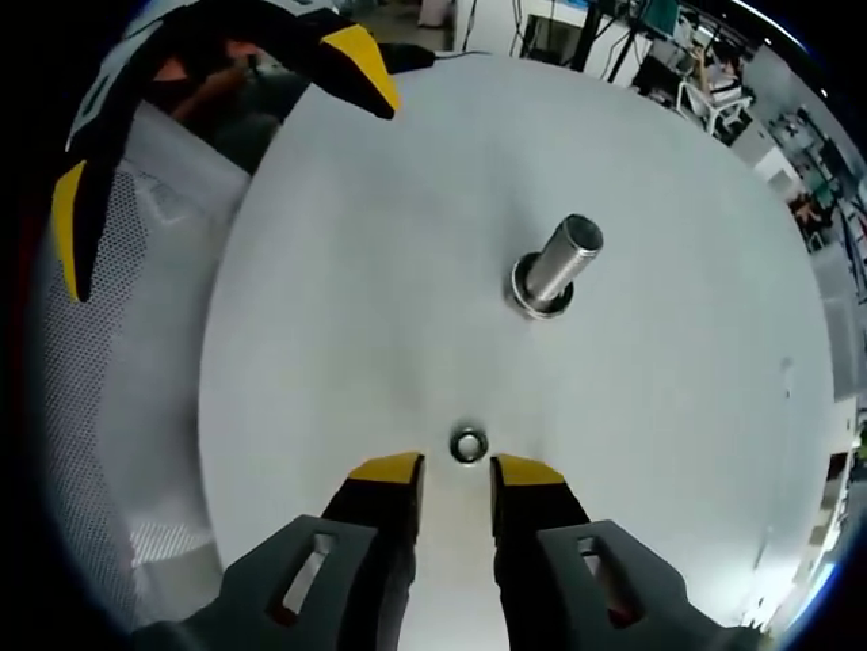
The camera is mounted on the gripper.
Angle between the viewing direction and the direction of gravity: 16°
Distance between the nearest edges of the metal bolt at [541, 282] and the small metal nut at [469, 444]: 6.1 cm
